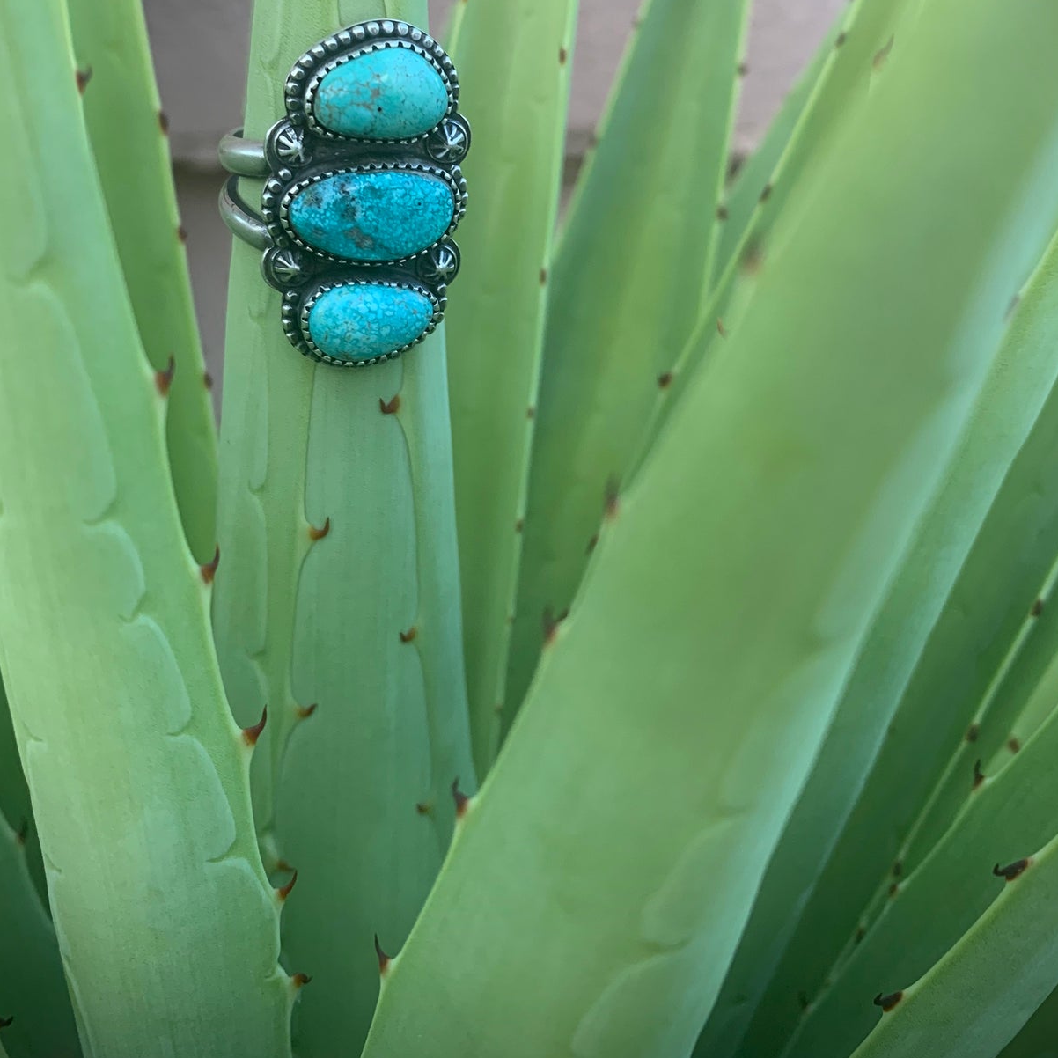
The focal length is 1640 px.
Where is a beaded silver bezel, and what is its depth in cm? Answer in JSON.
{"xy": [373, 167], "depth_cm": 18.5}
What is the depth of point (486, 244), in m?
0.245
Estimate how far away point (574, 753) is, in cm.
14.4
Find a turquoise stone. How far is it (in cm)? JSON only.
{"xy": [373, 215], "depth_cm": 18.5}
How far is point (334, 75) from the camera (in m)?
0.180
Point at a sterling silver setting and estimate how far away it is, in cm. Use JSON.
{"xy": [330, 157], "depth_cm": 18.4}
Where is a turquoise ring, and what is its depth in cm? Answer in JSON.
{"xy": [357, 194], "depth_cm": 18.4}
